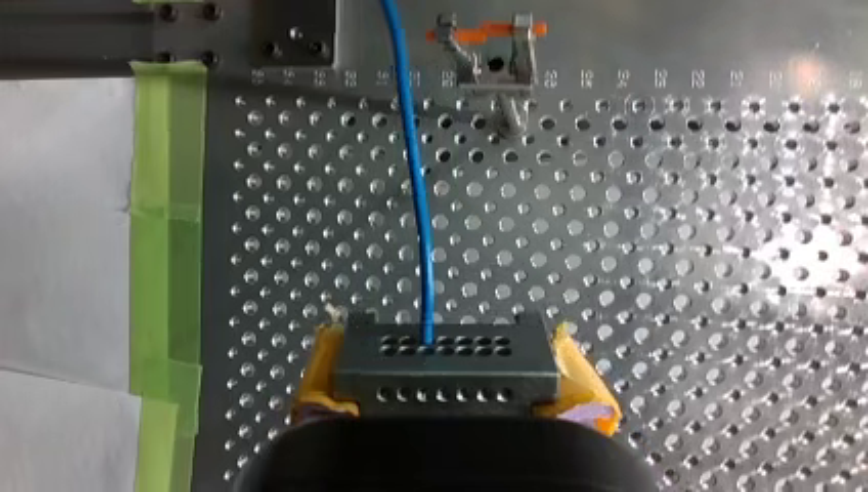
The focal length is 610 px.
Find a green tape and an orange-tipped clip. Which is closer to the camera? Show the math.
Green tape: at (170, 85), depth ≈ 39.6 cm
Orange-tipped clip: at (492, 29), depth ≈ 20.3 cm
Comparison: 20.3 < 39.6
Closer to the camera: orange-tipped clip
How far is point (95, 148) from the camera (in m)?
0.41
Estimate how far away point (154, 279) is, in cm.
40.4
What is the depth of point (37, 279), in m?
0.42
